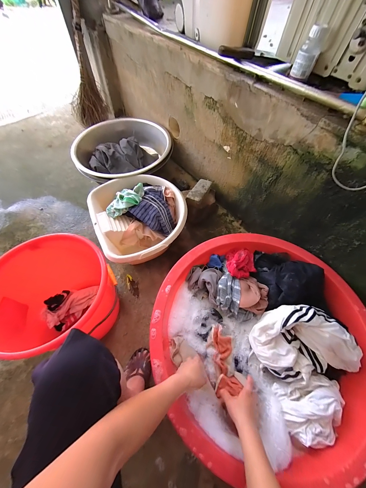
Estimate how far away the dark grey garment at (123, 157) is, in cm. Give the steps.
Edges: (91, 170), (153, 154)
True size ≈ 36.1 cm
Size in pixels = √((153 - 91)² + (170 - 154)²) = 64 px
Focal length ≈ 190 px
Depth = focal length × true size / size in pixels = 190 × 36.1 / 64 = 107.2 cm
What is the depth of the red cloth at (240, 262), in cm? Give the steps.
Edges: (225, 264), (254, 264)
True size ≈ 11.0 cm
Size in pixels = 254 - 225 = 29 px
Depth = focal length × true size / size in pixels = 190 × 11.0 / 29 = 72.1 cm
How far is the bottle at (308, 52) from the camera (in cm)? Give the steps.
Edges: (322, 24), (296, 79)
True size ≈ 17.8 cm
Size in pixels = √((322 - 296)² + (79 - 24)²) = 61 px
Depth = focal length × true size / size in pixels = 190 × 17.8 / 61 = 55.4 cm
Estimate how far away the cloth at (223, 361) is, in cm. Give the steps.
Edges: (221, 327), (229, 393)
True size ≈ 21.2 cm
Size in pixels = √((229 - 221)² + (393 - 327)²) = 66 px
Depth = focal length × true size / size in pixels = 190 × 21.2 / 66 = 61.0 cm
